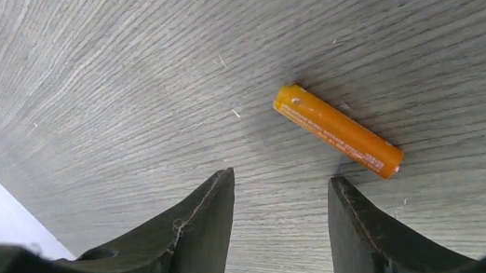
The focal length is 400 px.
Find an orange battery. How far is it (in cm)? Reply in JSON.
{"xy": [338, 130], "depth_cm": 12.6}
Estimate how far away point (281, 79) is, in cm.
13.3
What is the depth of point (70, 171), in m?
0.310
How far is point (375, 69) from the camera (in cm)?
11.2
